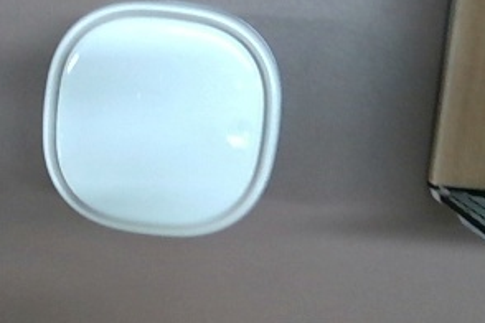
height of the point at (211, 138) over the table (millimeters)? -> 137
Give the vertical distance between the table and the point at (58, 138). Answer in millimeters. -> 137
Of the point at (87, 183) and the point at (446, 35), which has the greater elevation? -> point at (87, 183)
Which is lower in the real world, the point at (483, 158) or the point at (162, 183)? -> point at (483, 158)
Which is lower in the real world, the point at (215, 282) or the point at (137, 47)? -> point at (215, 282)
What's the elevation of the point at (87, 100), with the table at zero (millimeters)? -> 138
